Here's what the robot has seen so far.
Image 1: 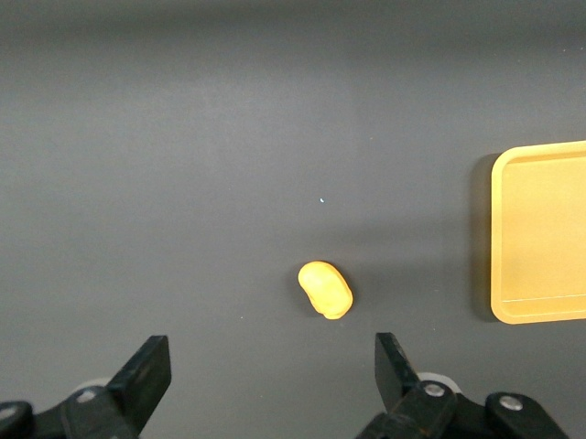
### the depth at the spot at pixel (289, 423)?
59.4 centimeters from the camera.

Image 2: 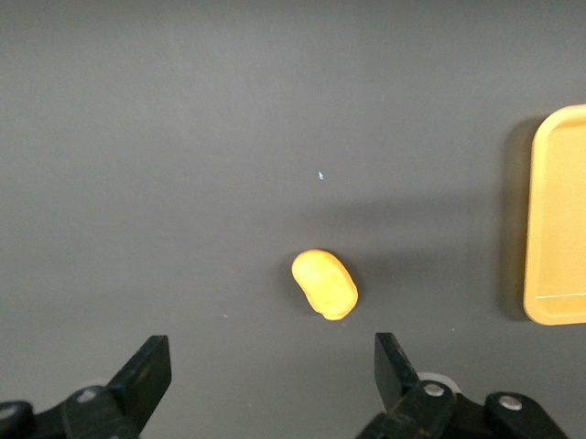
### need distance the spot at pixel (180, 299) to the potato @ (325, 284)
About 19.9 centimeters.

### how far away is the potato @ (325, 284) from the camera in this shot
40.8 centimeters or so.

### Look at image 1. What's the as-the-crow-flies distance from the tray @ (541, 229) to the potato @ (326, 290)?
Close to 33.8 centimeters.

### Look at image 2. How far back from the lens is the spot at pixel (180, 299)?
46.8 centimeters from the camera.

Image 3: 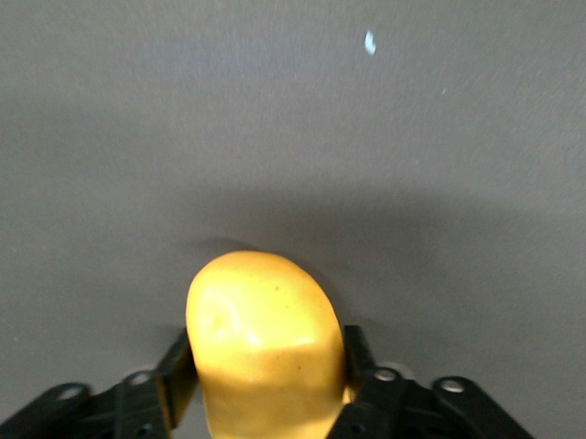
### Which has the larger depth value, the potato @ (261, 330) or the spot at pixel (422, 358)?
The spot at pixel (422, 358) is the farther one.

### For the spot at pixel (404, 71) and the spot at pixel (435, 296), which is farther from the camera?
The spot at pixel (435, 296) is deeper.

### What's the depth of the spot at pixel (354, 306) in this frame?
Estimated at 15.8 centimeters.

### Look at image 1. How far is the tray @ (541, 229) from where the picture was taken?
Approximately 52.9 centimeters.

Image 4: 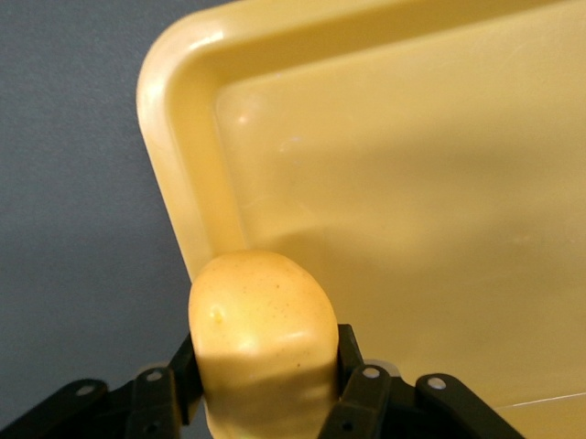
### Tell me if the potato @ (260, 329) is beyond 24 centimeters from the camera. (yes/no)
no

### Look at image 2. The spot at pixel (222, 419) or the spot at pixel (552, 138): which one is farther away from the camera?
My answer is the spot at pixel (222, 419).

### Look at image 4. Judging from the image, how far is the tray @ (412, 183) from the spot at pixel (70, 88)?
Roughly 17.6 centimeters.

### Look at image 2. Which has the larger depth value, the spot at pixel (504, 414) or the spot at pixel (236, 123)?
My answer is the spot at pixel (236, 123).

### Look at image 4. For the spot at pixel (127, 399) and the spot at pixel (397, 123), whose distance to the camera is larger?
My answer is the spot at pixel (397, 123).

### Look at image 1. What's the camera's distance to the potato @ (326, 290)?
About 50.0 centimeters from the camera.

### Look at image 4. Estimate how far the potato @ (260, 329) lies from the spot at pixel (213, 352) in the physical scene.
It's about 1.9 centimeters.

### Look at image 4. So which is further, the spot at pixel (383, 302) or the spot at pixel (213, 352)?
The spot at pixel (383, 302), I'd say.

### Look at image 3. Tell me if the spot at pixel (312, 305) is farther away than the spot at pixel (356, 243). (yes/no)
no

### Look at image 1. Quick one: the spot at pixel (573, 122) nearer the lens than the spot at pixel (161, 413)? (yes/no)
yes

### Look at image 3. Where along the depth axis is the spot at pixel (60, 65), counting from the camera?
I'd estimate 13.4 centimeters.

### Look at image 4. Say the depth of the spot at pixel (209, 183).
Depth: 16.5 centimeters.

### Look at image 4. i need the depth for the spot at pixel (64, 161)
Maybe 18.1 centimeters.

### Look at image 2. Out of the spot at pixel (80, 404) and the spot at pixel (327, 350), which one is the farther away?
The spot at pixel (327, 350) is further.

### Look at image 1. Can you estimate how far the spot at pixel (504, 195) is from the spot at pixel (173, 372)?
My estimate is 59.0 centimeters.

